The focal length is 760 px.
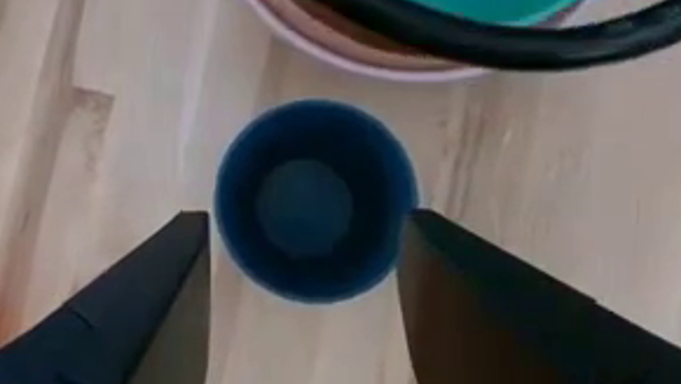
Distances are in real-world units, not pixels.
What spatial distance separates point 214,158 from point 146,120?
0.137ft

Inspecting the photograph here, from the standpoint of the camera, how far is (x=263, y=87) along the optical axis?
15.78 inches

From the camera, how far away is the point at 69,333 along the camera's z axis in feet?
0.222

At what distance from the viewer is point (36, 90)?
388mm

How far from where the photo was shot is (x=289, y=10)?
1.051ft

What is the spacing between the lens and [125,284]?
0.079m

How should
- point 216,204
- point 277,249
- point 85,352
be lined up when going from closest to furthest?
point 85,352 < point 216,204 < point 277,249

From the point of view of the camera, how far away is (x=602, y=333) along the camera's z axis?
7.4cm

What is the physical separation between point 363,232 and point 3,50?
217 mm

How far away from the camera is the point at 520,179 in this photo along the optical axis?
411 mm

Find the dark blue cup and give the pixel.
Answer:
(317, 200)

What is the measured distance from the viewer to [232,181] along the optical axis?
12.25 inches

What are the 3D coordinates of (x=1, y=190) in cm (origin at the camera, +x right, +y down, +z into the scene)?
(-18.1, 0.0, 38.5)

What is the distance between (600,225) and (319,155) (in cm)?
15.2

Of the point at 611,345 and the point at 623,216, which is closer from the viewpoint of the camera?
the point at 611,345

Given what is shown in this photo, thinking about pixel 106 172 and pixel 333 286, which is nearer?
pixel 333 286

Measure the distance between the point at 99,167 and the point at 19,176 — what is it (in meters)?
0.043

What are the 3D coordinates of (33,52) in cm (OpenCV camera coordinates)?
(-16.7, -7.5, 38.9)
